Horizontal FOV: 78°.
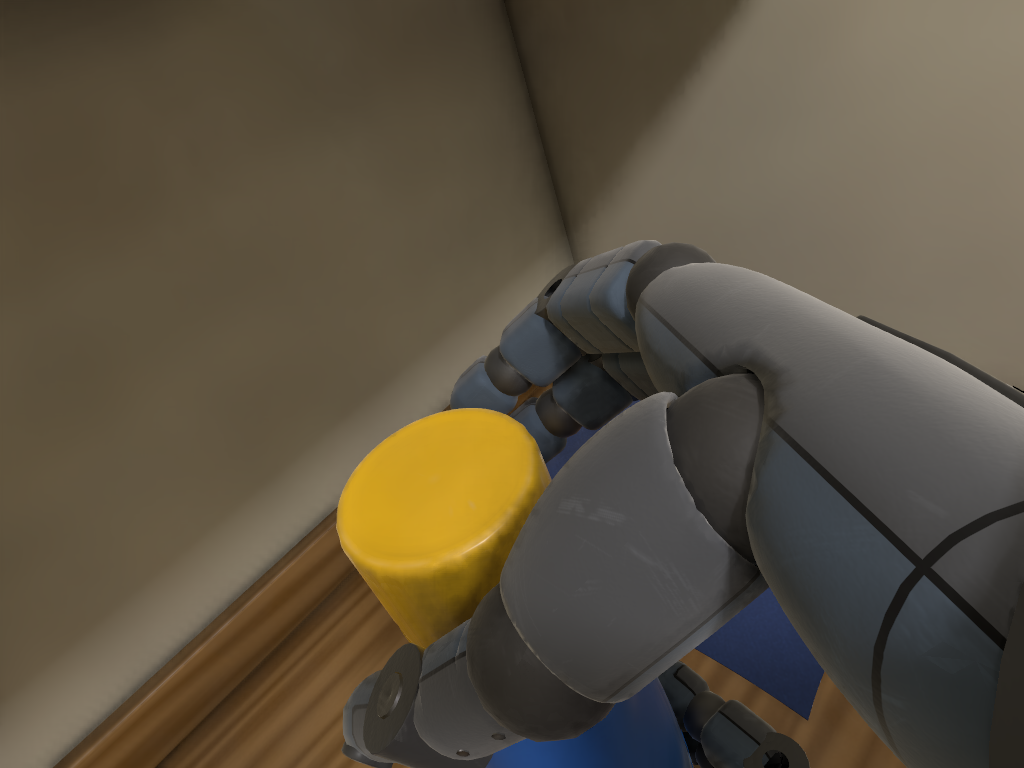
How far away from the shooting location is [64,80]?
304mm

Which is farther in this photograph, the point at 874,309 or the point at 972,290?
the point at 874,309

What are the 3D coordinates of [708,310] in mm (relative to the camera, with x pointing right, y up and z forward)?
(27, 10, 88)

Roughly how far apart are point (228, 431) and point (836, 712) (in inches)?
15.10

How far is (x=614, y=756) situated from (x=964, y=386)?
0.133 meters

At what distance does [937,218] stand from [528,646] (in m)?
0.413

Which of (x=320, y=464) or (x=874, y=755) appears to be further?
(x=320, y=464)

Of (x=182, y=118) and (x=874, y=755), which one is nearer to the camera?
(x=874, y=755)

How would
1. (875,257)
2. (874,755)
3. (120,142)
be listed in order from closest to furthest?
(874,755) < (120,142) < (875,257)

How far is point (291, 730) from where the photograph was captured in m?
0.402

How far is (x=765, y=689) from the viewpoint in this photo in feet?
1.105

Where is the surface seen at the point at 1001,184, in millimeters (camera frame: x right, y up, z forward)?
(270, 110, 346)

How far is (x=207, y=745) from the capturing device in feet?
1.349

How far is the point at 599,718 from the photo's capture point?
0.277ft

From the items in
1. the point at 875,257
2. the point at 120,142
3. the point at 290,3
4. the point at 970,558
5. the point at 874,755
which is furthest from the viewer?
the point at 875,257

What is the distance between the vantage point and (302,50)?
0.381 meters

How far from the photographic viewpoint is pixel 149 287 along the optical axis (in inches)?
13.85

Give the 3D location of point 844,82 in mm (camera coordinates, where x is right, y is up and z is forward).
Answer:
(193, 175, 364)

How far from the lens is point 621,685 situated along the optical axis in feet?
0.257

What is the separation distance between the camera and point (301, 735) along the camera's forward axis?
0.397 metres

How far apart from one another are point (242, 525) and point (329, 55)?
312mm

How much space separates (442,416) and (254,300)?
0.940 feet
